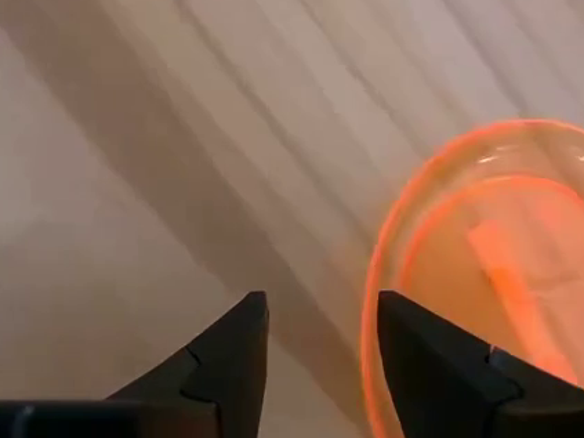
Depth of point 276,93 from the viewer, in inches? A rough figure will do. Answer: About 6 in
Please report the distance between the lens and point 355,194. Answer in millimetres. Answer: About 150 mm
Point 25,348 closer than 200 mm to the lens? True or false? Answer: True
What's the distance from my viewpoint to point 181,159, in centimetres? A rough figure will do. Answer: About 13 cm
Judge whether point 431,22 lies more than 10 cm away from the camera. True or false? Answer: True
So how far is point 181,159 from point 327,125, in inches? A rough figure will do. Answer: About 2 in
